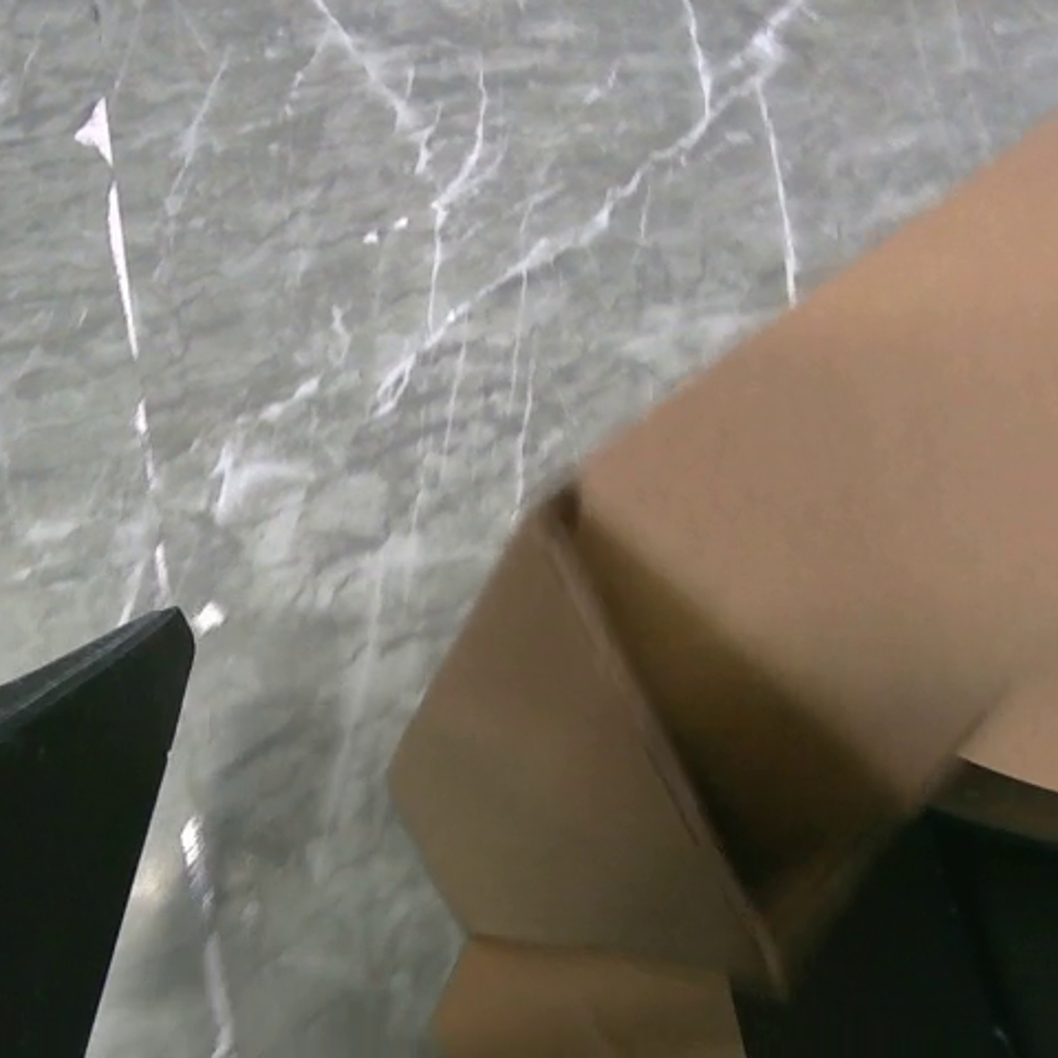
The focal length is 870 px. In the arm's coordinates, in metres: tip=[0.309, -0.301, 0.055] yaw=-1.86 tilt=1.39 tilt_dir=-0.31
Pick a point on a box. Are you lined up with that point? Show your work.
Box: pixel (750, 655)
Spot straight below the gripper: (402, 711)
Gap right in the image: about 0.021 m
Gap up in the image: about -0.030 m, ignoring height (the point only appears above the landing spot because of the viewpoint)
Image right, in the arm's axes = (cos(yaw), sin(yaw)) = (cos(-1.86), sin(-1.86)) = (-0.285, -0.958)
Image up, in the arm's axes = (-sin(yaw), cos(yaw)) = (0.958, -0.285)
Move = gap right * image right + gap up * image up = 0.021 * (-0.285, -0.958) + (-0.030) * (0.958, -0.285) = (-0.035, -0.012) m
Goal = tip + move = (0.309, -0.301) + (-0.035, -0.012) = (0.274, -0.313) m
Length of the move = sqrt((-0.035)^2 + (-0.012)^2) = 0.037 m
Lined up (within 0.02 m)? 0.037 >= 0.02, so no
